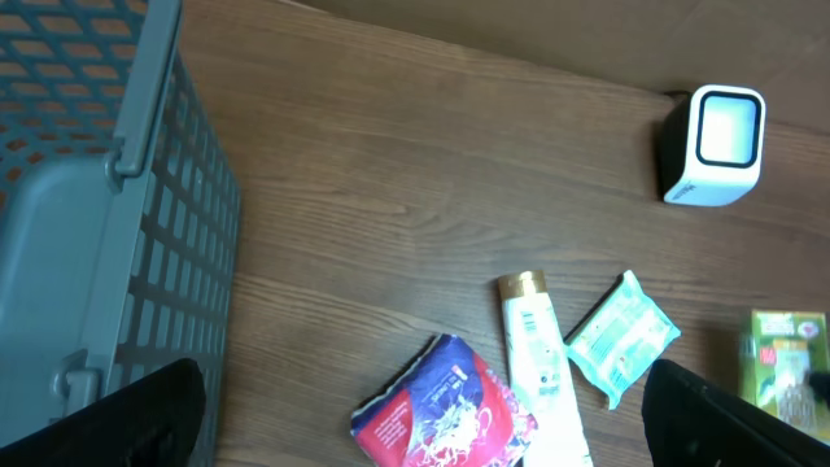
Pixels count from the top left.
Would you need to slide right to line up with the glossy green tea packet seen at x=627, y=332? Reply YES or NO. Answer: YES
Would you need to slide right to line up with the grey basket seen at x=119, y=188? Reply YES or NO. Answer: NO
How far ahead of the fingertips, in the direction they point, is the grey basket seen at x=119, y=188? Give it in millimetres. Leave out the unit. Answer: 119
